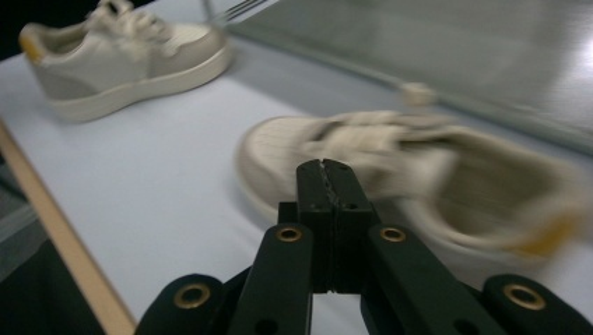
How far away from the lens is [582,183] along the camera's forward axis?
6.83 inches

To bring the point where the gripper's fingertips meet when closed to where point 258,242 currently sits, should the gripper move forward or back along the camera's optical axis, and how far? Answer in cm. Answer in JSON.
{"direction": "forward", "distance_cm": 6.1}

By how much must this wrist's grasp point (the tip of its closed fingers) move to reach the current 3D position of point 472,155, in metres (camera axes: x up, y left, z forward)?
(0.013, -0.057, 0.000)

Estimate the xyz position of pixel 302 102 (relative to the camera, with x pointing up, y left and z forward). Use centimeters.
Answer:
(5.4, -0.6, 25.1)

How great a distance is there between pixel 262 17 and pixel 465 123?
264mm

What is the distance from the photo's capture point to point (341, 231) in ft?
0.249

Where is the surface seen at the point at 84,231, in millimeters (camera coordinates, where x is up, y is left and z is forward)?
(-40, 134, 191)

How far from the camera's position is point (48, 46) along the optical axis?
23.1cm

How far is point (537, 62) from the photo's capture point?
0.248 m

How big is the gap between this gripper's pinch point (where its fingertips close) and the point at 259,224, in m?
0.079

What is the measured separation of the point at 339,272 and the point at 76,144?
0.261 m

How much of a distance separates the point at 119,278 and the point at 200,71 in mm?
183

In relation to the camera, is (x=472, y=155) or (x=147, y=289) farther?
(x=147, y=289)

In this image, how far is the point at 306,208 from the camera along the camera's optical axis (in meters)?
0.079

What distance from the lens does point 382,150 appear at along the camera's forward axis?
10.8 centimetres

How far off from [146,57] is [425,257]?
26.3 cm

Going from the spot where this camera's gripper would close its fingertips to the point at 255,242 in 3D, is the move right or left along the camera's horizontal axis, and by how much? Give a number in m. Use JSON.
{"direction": "left", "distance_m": 0.032}

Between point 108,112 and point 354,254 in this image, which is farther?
point 108,112

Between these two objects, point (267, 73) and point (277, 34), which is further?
point (277, 34)

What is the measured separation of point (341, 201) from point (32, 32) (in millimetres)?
279

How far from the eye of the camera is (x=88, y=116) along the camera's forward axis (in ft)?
0.859

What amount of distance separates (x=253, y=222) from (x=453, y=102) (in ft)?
0.556

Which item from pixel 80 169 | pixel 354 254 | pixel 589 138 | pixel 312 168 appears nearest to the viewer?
pixel 354 254

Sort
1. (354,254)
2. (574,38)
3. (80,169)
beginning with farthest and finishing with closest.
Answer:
1. (574,38)
2. (80,169)
3. (354,254)

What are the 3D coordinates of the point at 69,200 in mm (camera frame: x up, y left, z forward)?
(-22, 157, 210)

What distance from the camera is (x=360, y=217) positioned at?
0.247 ft

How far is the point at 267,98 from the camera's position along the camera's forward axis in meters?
0.260
